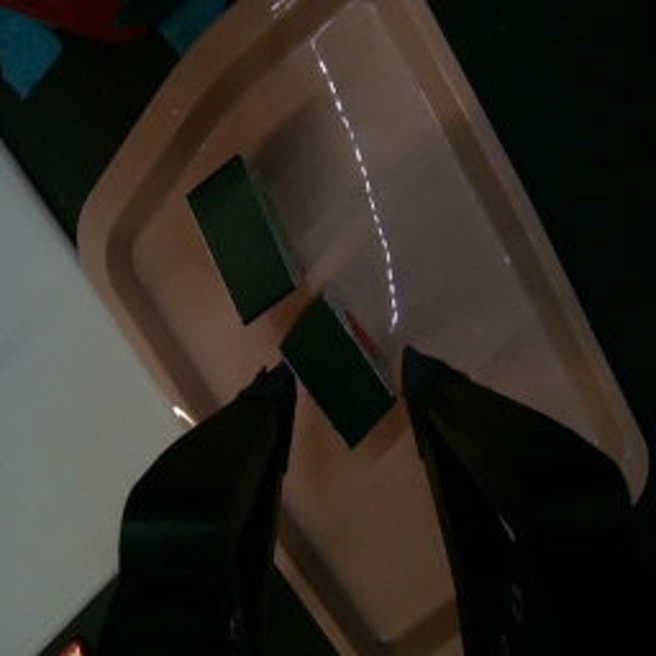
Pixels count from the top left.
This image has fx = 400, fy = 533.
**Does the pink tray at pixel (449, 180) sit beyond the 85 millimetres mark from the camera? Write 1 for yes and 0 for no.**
1

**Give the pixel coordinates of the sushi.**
I can't spot any sushi.

